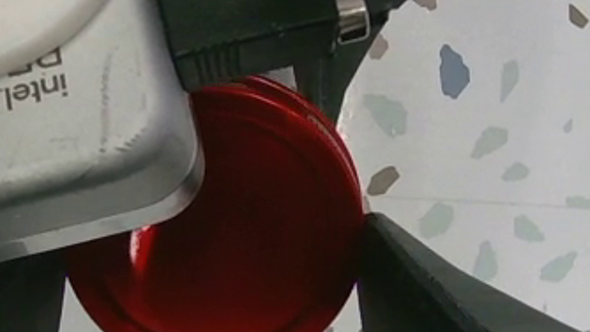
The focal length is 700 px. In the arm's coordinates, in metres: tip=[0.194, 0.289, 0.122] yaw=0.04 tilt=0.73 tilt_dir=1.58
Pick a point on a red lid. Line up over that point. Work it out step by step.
Red lid: at (221, 290)
Where the gripper would land: (210, 230)
Gap right in the image ≈ 0.002 m
Gap up in the image ≈ -0.010 m
Image right, in the arm's axes = (cos(yaw), sin(yaw)) = (cos(0.04), sin(0.04)) = (0.999, 0.040)
Image up, in the arm's axes = (-sin(yaw), cos(yaw)) = (-0.040, 0.999)
Move = gap right × image right + gap up × image up = 0.002 × (0.999, 0.040) + (-0.010) × (-0.040, 0.999) = (0.002, -0.010) m
New position = tip + move = (0.194, 0.289) + (0.002, -0.010) = (0.196, 0.279) m
Length of the move = √(0.002² + (-0.010)²) = 0.010 m
Already lined up (within 0.02 m)? 0.010 < 0.02, so yes
